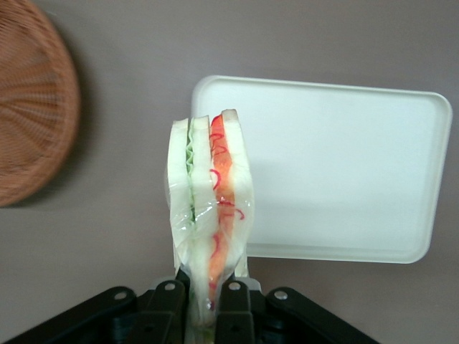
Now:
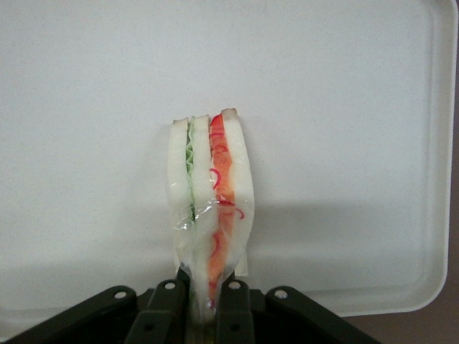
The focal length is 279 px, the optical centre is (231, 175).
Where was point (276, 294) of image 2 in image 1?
on the gripper
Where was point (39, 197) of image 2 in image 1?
hidden
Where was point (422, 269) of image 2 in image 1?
[416, 243]
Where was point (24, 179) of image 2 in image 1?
hidden
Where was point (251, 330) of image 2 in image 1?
on the gripper
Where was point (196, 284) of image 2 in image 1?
moved
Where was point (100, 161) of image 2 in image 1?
[260, 172]
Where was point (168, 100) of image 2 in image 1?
[297, 144]
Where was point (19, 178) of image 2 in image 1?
hidden
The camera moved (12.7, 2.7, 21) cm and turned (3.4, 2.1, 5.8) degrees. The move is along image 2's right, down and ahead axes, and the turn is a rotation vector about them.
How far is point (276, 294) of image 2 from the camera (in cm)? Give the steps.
Match in image 1: it moves with the camera, so can't triangulate
Depth by eye ≈ 11.0 cm
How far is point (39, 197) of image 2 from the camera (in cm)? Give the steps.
Match in image 1: hidden, so can't triangulate
Depth by eye ≈ 20.8 cm
